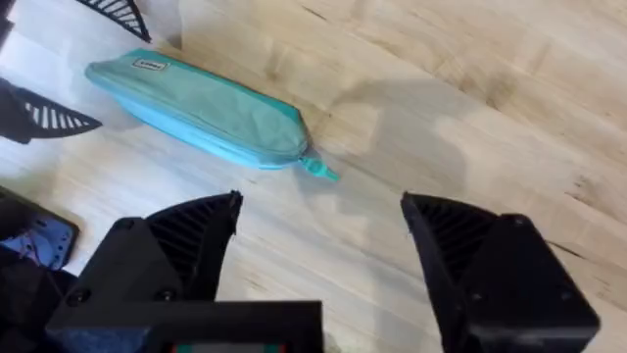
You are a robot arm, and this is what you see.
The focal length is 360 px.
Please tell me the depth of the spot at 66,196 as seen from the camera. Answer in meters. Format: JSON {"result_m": 0.478}
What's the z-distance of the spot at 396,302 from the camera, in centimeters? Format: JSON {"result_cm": 47.0}
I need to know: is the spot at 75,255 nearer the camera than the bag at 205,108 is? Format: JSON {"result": false}
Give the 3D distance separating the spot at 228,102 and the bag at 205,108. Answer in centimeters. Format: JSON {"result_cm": 2.5}
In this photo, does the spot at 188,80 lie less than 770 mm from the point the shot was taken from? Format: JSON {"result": true}
